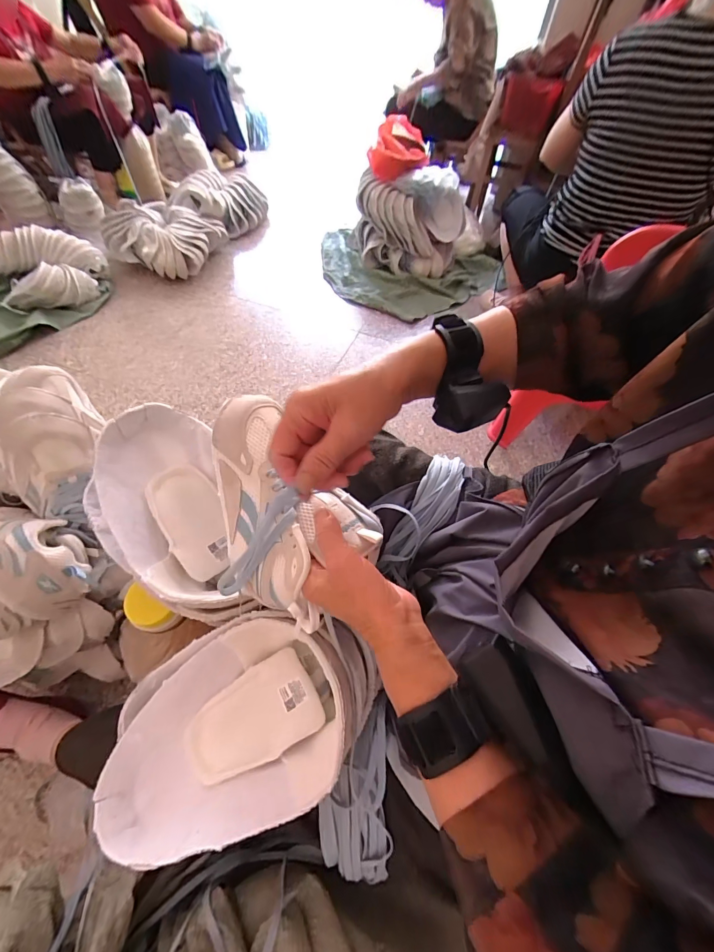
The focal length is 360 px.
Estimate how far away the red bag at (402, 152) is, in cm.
146.2
